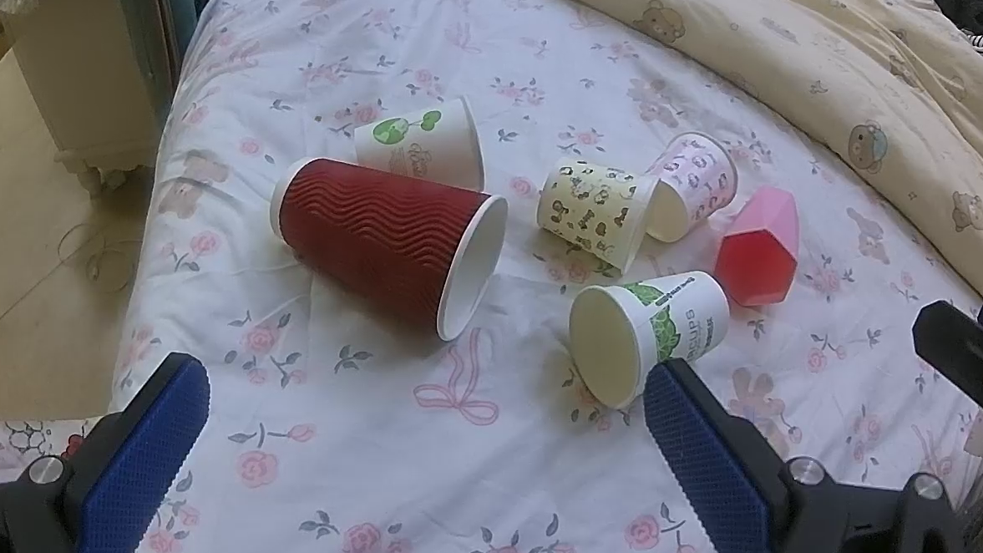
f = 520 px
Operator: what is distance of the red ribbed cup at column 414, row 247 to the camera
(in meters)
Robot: 0.256 m
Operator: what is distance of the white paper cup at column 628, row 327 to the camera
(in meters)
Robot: 0.243 m
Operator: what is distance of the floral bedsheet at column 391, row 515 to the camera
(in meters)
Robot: 0.215 m
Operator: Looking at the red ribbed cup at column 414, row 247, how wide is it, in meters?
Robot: 0.071 m
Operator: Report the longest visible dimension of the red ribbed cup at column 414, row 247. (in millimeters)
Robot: 139 mm
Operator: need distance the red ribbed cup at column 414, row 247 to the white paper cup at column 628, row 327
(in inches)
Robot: 4.6 in
